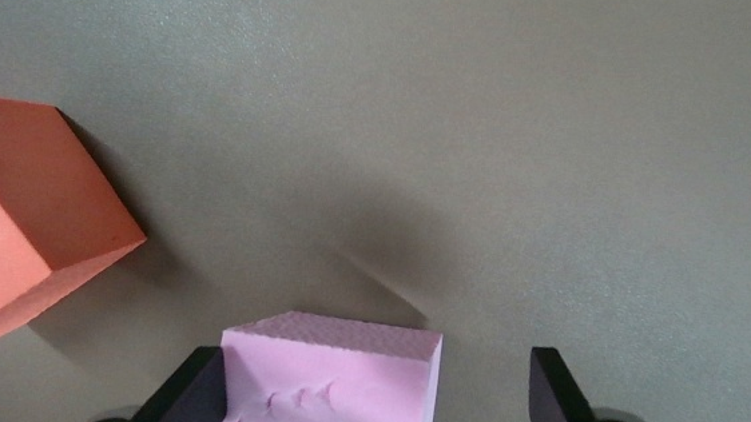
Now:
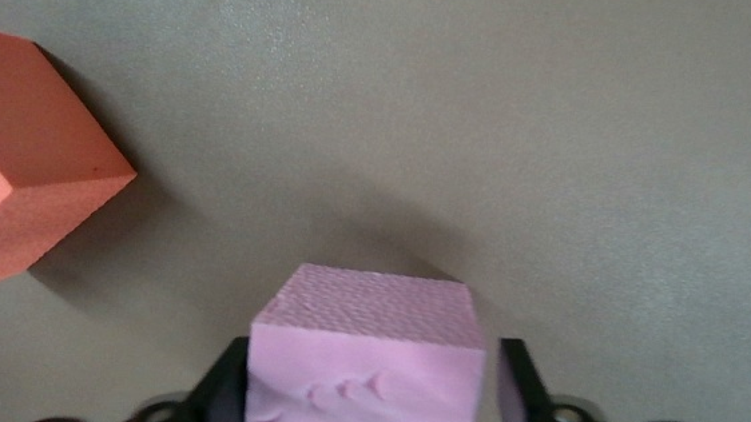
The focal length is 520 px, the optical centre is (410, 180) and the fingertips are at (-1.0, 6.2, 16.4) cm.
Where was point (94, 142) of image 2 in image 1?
[112, 211]
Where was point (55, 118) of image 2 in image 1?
[79, 189]
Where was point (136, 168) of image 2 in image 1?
[146, 232]
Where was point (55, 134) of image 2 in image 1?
[80, 206]
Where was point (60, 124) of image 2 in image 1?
[83, 195]
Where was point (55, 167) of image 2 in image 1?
[82, 243]
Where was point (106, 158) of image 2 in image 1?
[121, 225]
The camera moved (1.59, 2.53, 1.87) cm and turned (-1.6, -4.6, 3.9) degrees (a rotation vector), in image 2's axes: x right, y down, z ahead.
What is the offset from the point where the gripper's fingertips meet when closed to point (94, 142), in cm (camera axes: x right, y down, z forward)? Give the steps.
Match in image 1: (112, 211)
Lens distortion: small
With the camera's turn undone = (112, 211) rotated by (1.6, 4.6, -3.9) degrees = (168, 213)
Disparity in x = 168 - 94 = 74 px
Pixels from centre = 168 - 410 = -242 px
Depth = (focal length * move right - pixels from centre * move ahead) / disparity = (520 * 1.59 - (-242) * 1.87) / 74 = (826.8 - (-452.54)) / 74 = 1279.34 / 74 = 17.3 cm
Right of the camera = (x - centre x) * depth / focal length = (94 - 410) * 17.3 / 520 = -10.5 cm
Down from the camera = (y - centre y) * depth / focal length = (142 - 180) * 17.3 / 520 = -1.3 cm
From the fingertips = (right, down, depth) - fingertips = (-10.5, -1.3, 17.3) - (-1.0, 6.2, 16.4) = (-9.5, -7.5, 0.9) cm
Would closing now pinch that exact spot? no
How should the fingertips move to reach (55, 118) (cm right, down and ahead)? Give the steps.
Match in image 1: (79, 189)
Lens distortion: small
With the camera's turn undone = (79, 189) rotated by (1.6, 4.6, -3.9) degrees = (136, 194)
Disparity in x = 136 - 55 = 81 px
Pixels from centre = 136 - 410 = -274 px
Depth = (focal length * move right - pixels from centre * move ahead) / disparity = (520 * 1.59 - (-274) * 1.87) / 81 = (826.8 - (-512.38)) / 81 = 1339.18 / 81 = 16.5 cm
Right of the camera = (x - centre x) * depth / focal length = (55 - 410) * 16.5 / 520 = -11.3 cm
Down from the camera = (y - centre y) * depth / focal length = (118 - 180) * 16.5 / 520 = -2.0 cm
From the fingertips = (right, down, depth) - fingertips = (-11.3, -2.0, 16.5) - (-1.0, 6.2, 16.4) = (-10.3, -8.2, 0.1) cm
Would closing now pinch that exact spot? no
